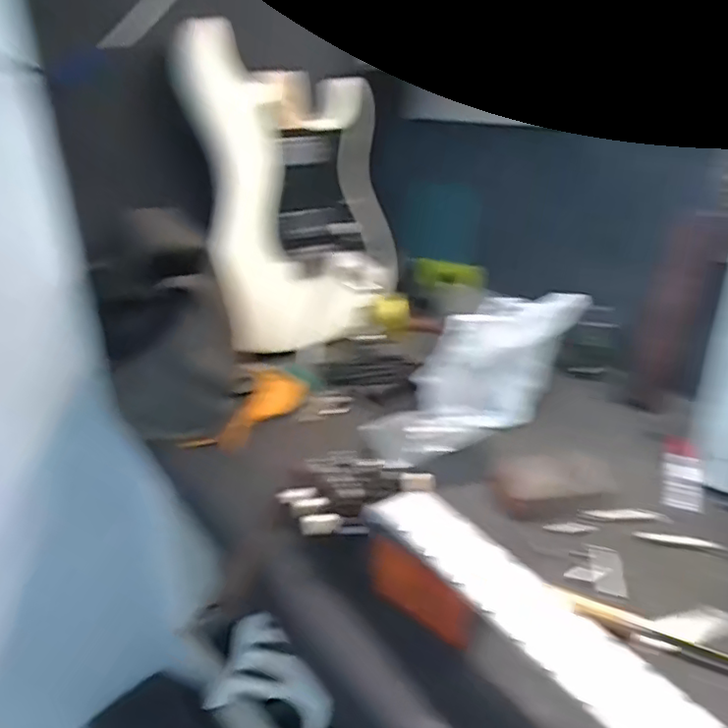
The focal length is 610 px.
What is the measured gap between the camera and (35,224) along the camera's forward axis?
31.89 inches

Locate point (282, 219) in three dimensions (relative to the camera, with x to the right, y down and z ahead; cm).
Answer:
(-11.7, -20.8, 88.0)

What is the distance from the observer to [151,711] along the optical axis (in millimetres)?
1127

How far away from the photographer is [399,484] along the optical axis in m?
0.587

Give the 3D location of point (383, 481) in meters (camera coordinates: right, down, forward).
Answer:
(0.019, 0.113, 0.586)

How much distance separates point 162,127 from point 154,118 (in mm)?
15

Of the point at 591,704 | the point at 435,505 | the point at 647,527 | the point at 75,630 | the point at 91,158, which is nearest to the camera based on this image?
the point at 591,704

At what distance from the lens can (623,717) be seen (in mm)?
349

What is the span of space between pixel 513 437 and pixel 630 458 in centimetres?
16.4

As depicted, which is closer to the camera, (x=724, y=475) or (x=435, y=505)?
(x=435, y=505)

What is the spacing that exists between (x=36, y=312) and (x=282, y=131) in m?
0.420

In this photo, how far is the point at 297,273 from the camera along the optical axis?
917mm

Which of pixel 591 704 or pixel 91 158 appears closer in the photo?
pixel 591 704

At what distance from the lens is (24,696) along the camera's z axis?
1.043 metres

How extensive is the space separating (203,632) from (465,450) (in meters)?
0.705

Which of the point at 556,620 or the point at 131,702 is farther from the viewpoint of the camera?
the point at 131,702

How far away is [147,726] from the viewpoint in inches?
43.96

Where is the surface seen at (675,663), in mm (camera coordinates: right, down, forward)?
(234, 225, 458)

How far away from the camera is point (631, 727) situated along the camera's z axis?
34.5 cm

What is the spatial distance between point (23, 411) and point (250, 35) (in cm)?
69.2

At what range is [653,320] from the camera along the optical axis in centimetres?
79.3

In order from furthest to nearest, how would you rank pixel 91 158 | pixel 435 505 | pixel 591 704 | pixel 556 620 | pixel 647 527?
pixel 91 158
pixel 647 527
pixel 435 505
pixel 556 620
pixel 591 704

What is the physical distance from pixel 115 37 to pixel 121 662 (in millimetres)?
1028
